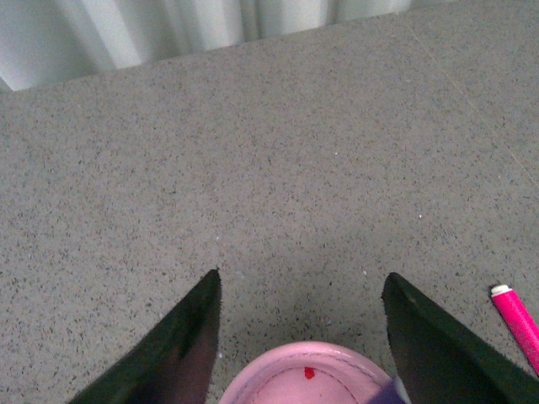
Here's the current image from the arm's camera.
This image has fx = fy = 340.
Q: In which direction and by how much should the end effector translate sideways to align with the pink pen?
[a] left: 16.0 cm [b] right: 16.0 cm
A: [b] right: 16.0 cm
Q: Depth reading at the pink pen?
[a] 11.5 cm [b] 16.4 cm [c] 33.5 cm [d] 23.4 cm
A: [d] 23.4 cm
Q: how about the pink pen, up or down from the gripper axis in the gripper cam?
[a] up [b] down
A: [b] down
